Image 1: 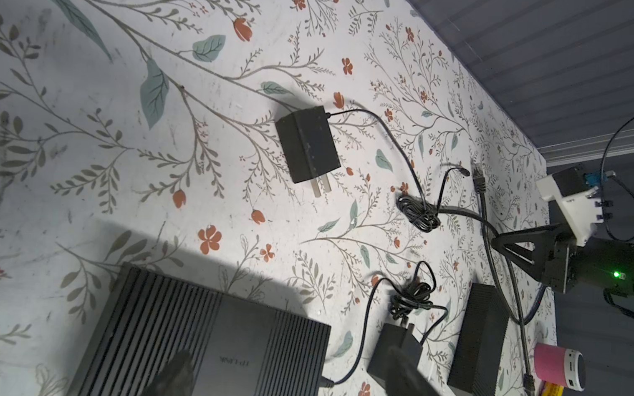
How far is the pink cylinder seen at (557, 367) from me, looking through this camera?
21.3 inches
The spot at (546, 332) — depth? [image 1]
24.9 inches
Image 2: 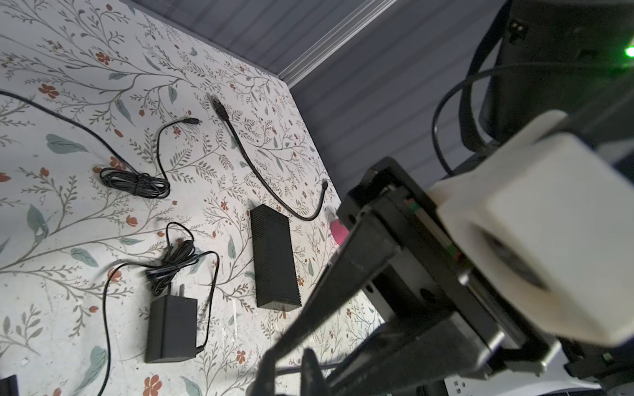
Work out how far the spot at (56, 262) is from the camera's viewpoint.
7.6 inches
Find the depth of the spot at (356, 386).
4.5 inches
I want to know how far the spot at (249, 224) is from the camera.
16.5 inches
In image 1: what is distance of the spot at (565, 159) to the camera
30.3 inches
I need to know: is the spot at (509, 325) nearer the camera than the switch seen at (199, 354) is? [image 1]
No
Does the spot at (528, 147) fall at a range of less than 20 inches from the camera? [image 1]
No
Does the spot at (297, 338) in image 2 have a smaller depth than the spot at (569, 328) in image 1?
Yes
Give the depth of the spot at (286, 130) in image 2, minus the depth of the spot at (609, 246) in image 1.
12.3 inches
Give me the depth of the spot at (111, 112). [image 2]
11.4 inches
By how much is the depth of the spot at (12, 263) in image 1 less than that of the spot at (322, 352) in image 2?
12.9 inches
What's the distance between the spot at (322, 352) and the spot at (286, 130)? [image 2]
18.5 inches
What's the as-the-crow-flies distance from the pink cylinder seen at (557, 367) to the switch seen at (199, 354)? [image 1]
26.0 inches
